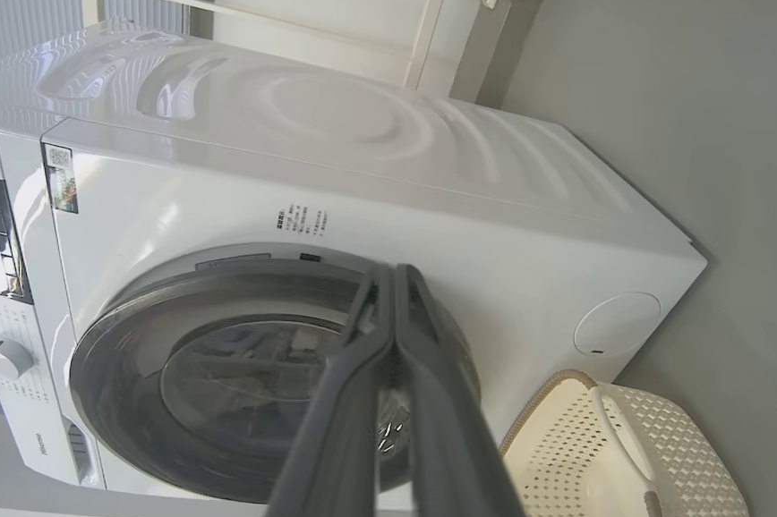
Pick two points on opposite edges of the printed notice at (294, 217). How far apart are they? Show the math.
Actual size ≈ 4.6 cm
Endpoints: (277, 213), (327, 225)
Size in pixels = √((327 − 277)² + (225 − 213)²) = 51 px
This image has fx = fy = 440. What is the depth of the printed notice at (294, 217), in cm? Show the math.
Depth = focal length × actual size ÷ size in pixels = 440 × 4.6 ÷ 51 = 39.7 cm
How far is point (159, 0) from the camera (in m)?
1.041
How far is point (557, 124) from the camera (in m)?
0.766
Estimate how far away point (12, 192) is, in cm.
36.7
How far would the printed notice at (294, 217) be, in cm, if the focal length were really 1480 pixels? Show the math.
Depth = focal length × actual size ÷ size in pixels = 1480 × 4.6 ÷ 51 = 133.5 cm
